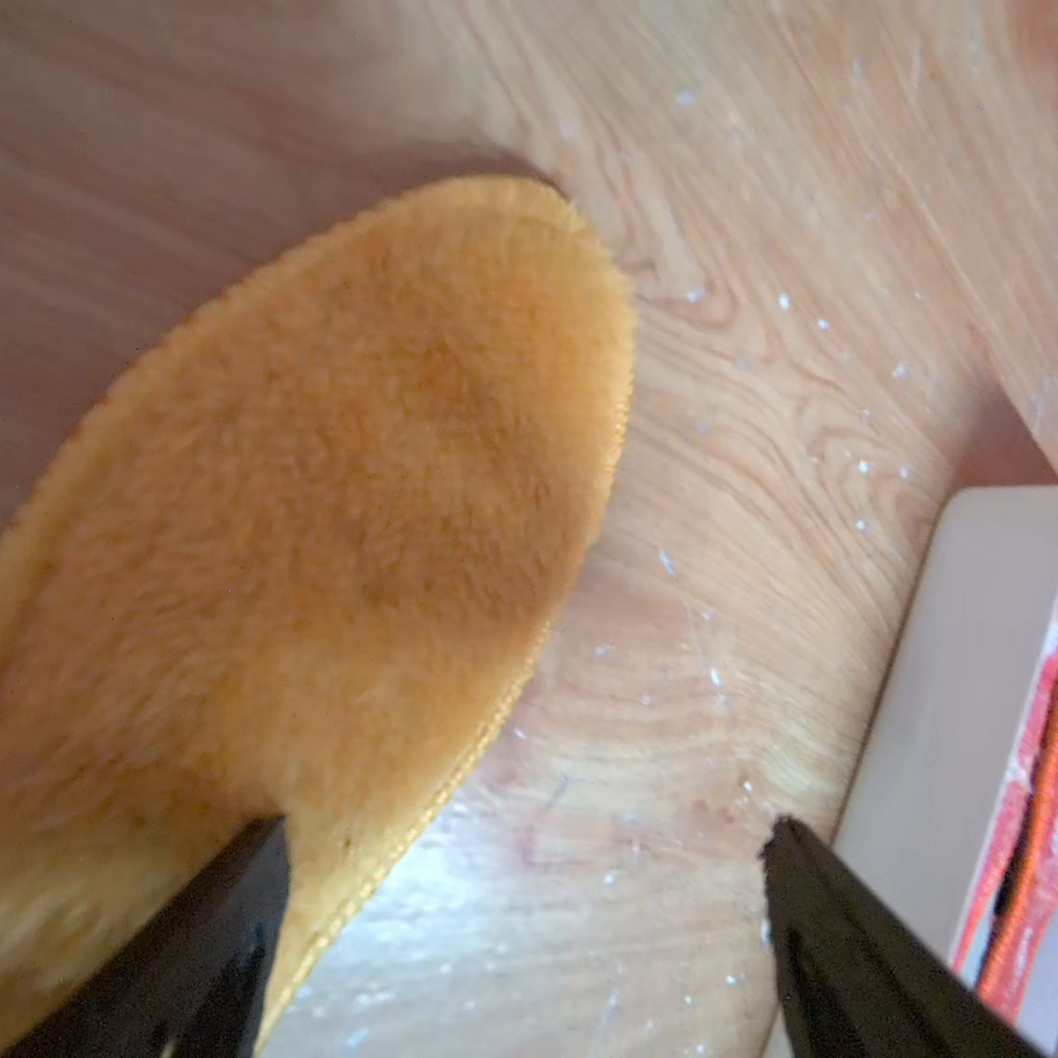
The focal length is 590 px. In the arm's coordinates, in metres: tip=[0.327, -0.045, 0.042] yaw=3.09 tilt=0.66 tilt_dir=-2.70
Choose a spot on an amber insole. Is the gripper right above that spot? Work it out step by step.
Amber insole: at (277, 582)
Spot straight below the gripper: (452, 775)
Error right in the image ~ -0.028 m
Error up in the image ~ 0.041 m
Image right, in the arm's axes = (cos(yaw), sin(yaw)) = (cos(3.09), sin(3.09)) = (-0.999, 0.052)
Image up, in the arm's axes = (-sin(yaw), cos(yaw)) = (-0.052, -0.999)
Move = error right * image right + error up * image up = -0.028 * (-0.999, 0.052) + 0.041 * (-0.052, -0.999) = (0.026, -0.042) m
New position = tip + move = (0.327, -0.045) + (0.026, -0.042) = (0.353, -0.087) m
Length of the move = sqrt(0.026**2 + (-0.042)**2) = 0.049 m
Lined up (within 0.02 m)? 0.049 >= 0.02, so no
